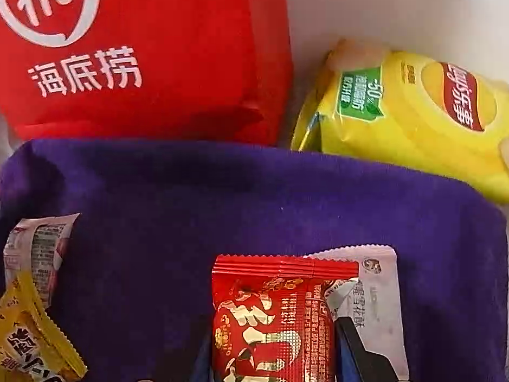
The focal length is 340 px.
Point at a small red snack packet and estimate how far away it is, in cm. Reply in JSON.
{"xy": [274, 338], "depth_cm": 10.1}
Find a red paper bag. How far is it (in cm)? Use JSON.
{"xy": [117, 12], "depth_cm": 12.1}
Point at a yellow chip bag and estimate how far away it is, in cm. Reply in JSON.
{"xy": [426, 121], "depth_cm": 18.0}
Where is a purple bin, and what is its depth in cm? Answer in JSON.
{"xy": [171, 218], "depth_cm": 20.0}
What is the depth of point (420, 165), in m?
0.179
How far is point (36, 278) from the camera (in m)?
0.164
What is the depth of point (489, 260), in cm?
14.6
